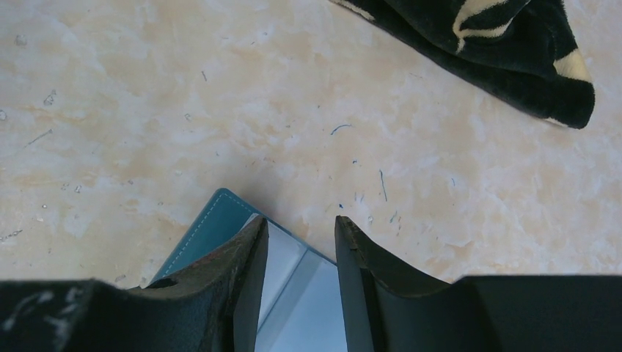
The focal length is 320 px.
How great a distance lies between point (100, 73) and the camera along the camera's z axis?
0.199 metres

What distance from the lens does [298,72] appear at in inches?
9.35

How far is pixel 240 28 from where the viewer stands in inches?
9.01

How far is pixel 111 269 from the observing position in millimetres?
188

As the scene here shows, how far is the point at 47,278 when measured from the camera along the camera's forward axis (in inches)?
7.25

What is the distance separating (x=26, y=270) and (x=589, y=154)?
47.1 cm

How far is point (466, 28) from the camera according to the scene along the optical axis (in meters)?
0.252

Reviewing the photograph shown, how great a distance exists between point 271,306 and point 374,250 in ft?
0.421

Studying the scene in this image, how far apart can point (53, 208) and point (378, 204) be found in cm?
21.2

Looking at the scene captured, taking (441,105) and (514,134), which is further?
(514,134)

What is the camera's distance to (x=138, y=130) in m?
0.202

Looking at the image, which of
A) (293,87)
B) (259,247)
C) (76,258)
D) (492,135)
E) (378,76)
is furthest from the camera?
(492,135)

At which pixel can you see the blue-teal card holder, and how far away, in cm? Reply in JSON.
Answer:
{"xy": [205, 224], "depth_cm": 18.1}

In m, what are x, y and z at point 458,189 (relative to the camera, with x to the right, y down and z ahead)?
(0.124, 0.010, 0.267)

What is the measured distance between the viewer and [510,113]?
11.56 inches

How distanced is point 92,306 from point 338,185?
0.209m

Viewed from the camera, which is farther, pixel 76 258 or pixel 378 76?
pixel 378 76

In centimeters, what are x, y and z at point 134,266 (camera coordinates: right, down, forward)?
(-10.8, 5.4, 19.2)
